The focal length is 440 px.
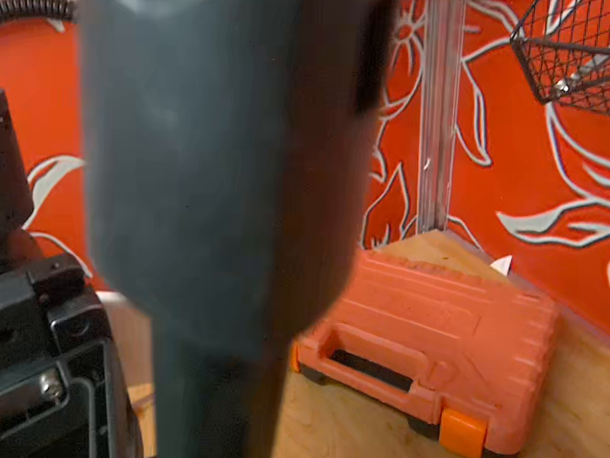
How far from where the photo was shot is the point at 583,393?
1.659 ft

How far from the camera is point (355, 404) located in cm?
49.8

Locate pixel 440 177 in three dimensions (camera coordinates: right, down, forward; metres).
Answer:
(0.203, -0.076, 0.777)

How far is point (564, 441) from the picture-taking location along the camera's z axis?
0.461 metres

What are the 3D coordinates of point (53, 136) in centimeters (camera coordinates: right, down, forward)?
(-32.7, -11.3, 52.1)

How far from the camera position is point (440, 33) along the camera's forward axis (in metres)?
0.683

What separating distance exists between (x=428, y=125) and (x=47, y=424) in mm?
699

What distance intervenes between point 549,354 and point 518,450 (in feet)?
0.341

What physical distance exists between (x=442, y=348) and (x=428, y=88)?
0.391 m

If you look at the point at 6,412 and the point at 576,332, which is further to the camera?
the point at 576,332

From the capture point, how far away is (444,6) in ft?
2.186

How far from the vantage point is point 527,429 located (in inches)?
16.84

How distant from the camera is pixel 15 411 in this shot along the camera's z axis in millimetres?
127

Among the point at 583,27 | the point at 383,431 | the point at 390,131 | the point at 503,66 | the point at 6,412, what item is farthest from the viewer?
the point at 390,131

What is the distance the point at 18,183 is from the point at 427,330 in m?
0.425

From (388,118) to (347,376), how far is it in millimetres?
392

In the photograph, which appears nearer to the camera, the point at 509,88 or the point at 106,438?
the point at 106,438

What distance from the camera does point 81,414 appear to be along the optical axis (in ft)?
0.449

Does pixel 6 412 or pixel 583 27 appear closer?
pixel 6 412

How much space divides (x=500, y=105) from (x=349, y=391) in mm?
401

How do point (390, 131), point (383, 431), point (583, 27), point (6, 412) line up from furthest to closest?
point (390, 131) > point (583, 27) > point (383, 431) > point (6, 412)

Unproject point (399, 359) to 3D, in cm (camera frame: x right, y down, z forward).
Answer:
(8.9, 12.4, 48.1)

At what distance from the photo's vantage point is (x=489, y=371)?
456 millimetres
